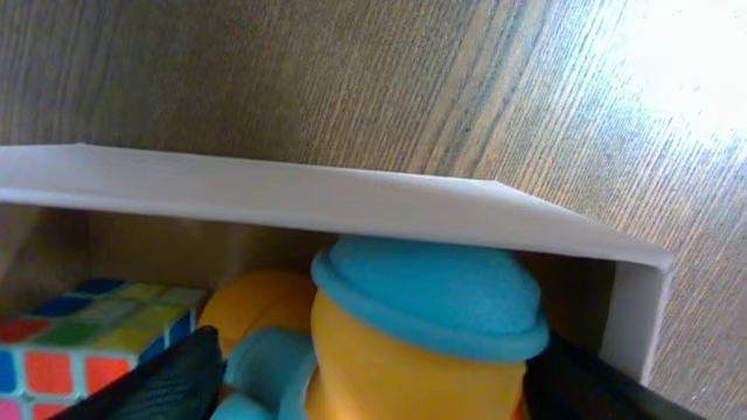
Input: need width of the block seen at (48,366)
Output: 0.015 meters.
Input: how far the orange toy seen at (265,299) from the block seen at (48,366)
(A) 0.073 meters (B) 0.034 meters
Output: (A)
